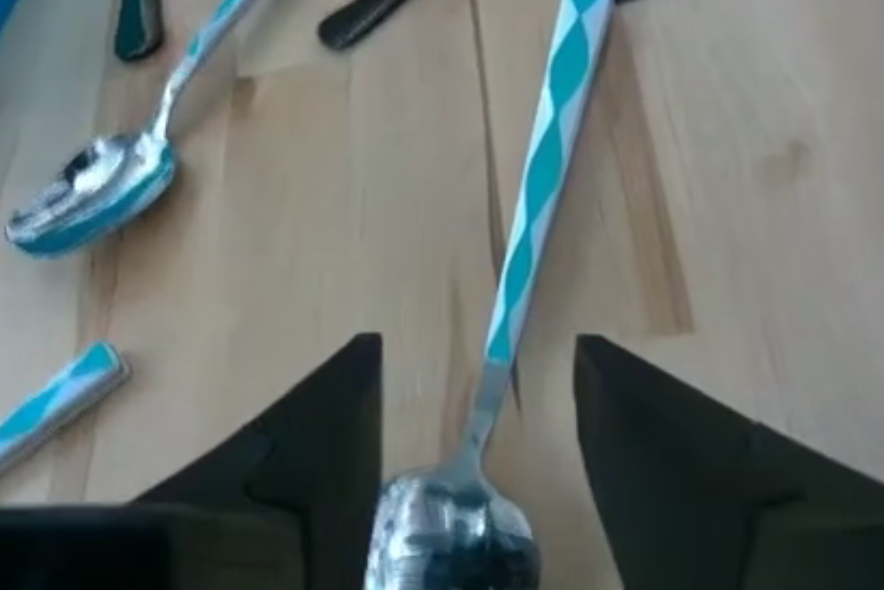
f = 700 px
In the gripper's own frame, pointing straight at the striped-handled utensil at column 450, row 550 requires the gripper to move down.
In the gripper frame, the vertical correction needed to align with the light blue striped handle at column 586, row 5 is 5 cm up.
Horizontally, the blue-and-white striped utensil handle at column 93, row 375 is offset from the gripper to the left.
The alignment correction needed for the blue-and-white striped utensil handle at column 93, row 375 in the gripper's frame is 10 cm to the left and 4 cm down.
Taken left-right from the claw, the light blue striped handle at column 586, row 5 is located 4 cm to the right.
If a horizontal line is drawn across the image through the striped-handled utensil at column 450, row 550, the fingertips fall above it.
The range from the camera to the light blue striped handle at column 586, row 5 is 21 cm.
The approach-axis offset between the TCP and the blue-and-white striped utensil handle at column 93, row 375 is 7 cm.
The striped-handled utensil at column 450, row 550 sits 6 cm from the gripper's fingertips.
